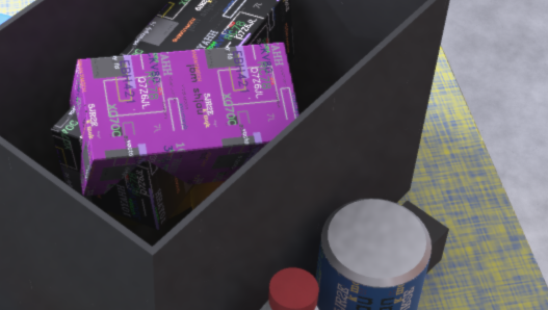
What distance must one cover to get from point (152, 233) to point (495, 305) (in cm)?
26.6

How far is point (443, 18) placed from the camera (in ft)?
2.767

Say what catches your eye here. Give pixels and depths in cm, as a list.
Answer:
- box (180, 111): 75.8 cm
- can (371, 276): 79.8 cm

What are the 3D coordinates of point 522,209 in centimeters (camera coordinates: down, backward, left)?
(9.3, -208.7, -42.2)

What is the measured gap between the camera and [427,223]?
3.016ft

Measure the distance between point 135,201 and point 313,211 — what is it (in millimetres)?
127

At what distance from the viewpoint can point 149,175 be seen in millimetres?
760

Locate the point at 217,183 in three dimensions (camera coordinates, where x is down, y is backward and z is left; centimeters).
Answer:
(2.0, -83.0, 3.9)

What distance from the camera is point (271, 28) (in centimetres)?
86.1

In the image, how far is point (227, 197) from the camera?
2.314 ft

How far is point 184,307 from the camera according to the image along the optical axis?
0.739m

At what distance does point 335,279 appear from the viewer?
813 millimetres

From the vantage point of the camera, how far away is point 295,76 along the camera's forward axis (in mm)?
994
